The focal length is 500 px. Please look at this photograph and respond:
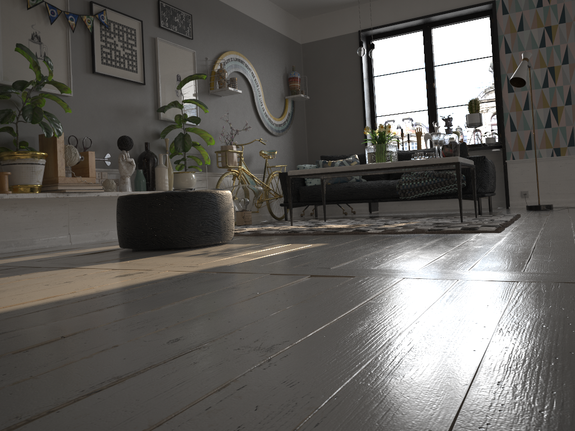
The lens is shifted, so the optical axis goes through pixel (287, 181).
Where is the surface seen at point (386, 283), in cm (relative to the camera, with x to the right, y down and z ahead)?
(29, 30, 144)

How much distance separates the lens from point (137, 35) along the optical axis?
4.58 m

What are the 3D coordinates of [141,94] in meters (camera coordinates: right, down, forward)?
(-1.36, -0.81, 4.61)

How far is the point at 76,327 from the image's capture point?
3.58 ft

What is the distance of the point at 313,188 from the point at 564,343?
15.9 feet

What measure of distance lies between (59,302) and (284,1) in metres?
6.18

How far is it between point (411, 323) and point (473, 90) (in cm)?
3774

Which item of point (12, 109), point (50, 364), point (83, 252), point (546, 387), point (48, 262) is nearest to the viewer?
point (546, 387)

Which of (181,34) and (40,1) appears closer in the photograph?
(40,1)

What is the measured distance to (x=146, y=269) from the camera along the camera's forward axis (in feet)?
6.75

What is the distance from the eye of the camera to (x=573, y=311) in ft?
3.30

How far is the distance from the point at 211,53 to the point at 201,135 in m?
1.20

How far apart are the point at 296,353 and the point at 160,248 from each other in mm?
2141

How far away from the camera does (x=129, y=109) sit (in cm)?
448

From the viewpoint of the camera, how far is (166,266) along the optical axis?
2119 millimetres

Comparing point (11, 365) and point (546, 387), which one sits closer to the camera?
point (546, 387)

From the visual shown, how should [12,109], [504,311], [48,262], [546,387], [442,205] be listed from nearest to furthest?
[546,387]
[504,311]
[48,262]
[12,109]
[442,205]

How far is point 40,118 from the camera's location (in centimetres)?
318

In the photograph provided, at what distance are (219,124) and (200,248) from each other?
2962 millimetres

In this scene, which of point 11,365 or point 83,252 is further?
point 83,252

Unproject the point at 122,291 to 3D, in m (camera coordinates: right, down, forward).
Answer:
(-0.51, 0.34, 1.55)

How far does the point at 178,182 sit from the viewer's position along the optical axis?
4.67m

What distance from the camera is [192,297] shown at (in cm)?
137
